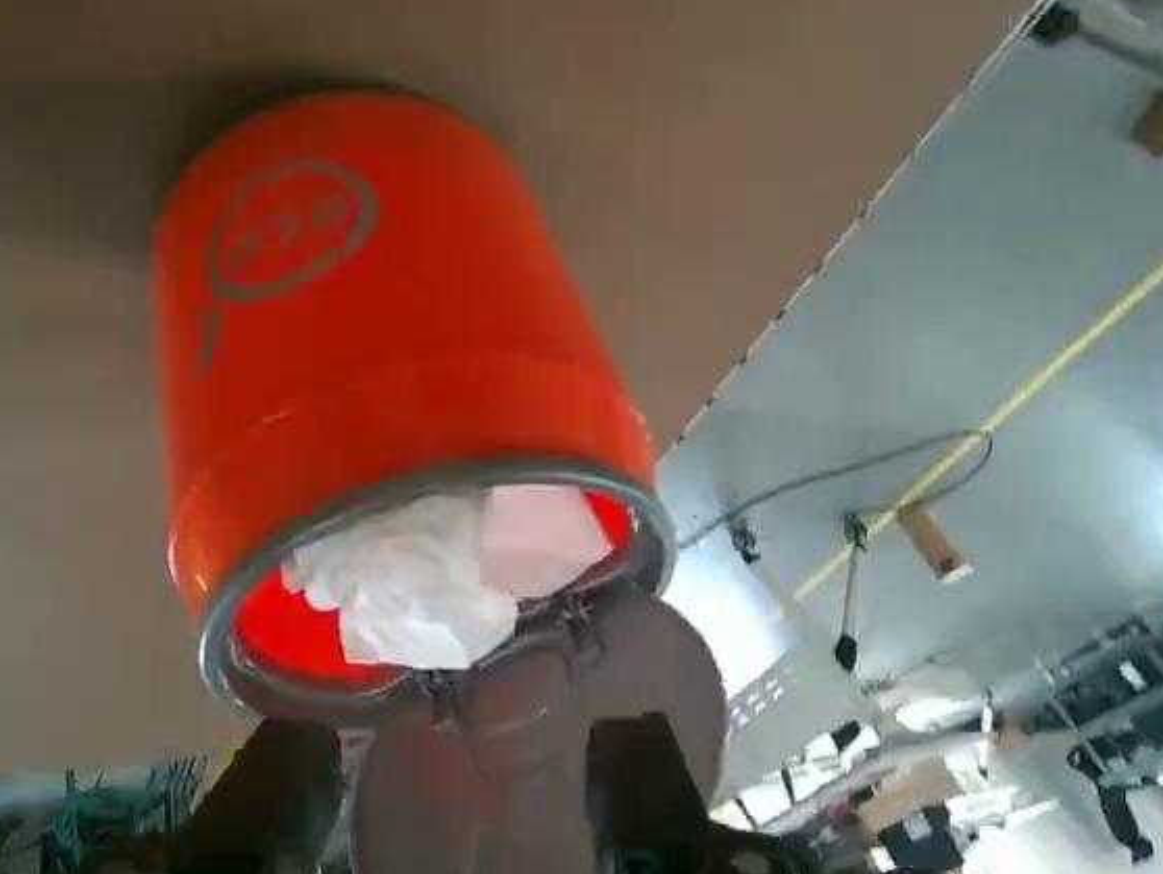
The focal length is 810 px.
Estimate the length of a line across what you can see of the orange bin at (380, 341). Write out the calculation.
Actual span ≈ 15.6 cm
Opposite edges: (170, 473), (571, 276)
Apparent span = √((571 − 170)² + (473 − 276)²) = 447 px
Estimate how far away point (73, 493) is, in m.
0.46
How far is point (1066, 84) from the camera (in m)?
1.41
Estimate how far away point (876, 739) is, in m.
2.08
